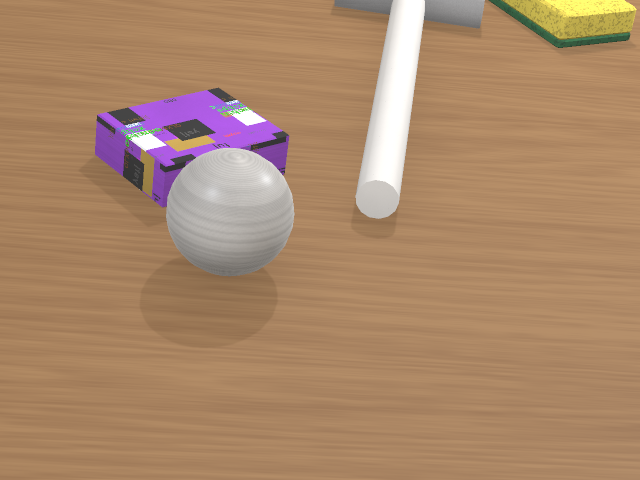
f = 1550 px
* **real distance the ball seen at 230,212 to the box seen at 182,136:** 0.13 meters
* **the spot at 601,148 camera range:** 1.01 meters
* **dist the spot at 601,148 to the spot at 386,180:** 0.20 meters
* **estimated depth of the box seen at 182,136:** 0.89 meters
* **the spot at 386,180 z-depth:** 0.88 meters
